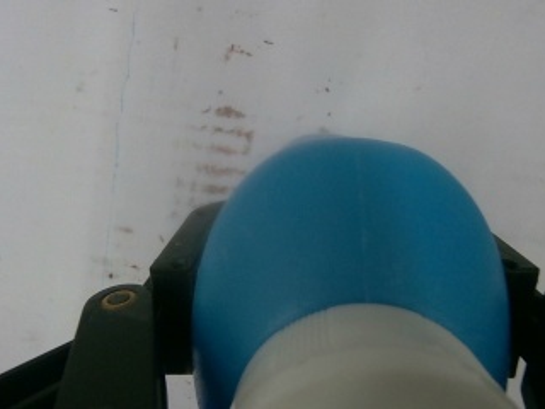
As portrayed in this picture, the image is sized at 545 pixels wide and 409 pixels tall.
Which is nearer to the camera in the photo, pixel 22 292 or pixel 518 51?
pixel 518 51

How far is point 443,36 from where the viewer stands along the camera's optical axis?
193 millimetres

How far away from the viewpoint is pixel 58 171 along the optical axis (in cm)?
21.9

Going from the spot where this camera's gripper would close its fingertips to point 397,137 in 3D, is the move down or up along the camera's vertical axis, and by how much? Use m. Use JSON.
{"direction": "up", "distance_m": 0.045}

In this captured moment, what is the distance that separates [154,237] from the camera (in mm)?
221

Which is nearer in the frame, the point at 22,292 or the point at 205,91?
the point at 205,91

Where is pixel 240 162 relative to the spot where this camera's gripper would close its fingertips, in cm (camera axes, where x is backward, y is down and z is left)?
(-9.7, -3.1, 3.2)

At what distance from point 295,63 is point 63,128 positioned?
0.445ft

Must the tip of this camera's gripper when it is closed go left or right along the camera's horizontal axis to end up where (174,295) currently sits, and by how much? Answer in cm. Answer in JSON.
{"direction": "left", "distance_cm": 3.6}

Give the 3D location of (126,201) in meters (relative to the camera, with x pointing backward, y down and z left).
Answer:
(-0.219, -0.001, 0.084)

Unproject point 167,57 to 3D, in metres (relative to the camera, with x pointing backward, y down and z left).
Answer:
(-0.204, -0.080, 0.057)

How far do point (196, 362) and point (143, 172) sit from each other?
15.9 centimetres

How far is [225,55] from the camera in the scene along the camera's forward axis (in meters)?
0.20

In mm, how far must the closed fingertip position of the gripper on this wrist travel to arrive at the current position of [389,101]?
118

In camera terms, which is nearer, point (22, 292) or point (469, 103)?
point (469, 103)

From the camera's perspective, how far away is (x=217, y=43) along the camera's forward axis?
201mm

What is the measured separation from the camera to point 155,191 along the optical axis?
21.6 cm

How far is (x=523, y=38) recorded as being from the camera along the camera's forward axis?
190 mm

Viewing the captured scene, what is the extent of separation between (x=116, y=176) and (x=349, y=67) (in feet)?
0.47

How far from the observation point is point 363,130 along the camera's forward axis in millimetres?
203

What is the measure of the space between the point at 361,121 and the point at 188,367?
160 mm

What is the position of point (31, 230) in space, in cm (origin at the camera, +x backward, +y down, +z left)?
(-22.6, 1.6, 14.3)

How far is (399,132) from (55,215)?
0.20m

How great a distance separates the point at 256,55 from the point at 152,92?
0.06 meters

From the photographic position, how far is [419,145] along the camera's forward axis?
20.2 cm
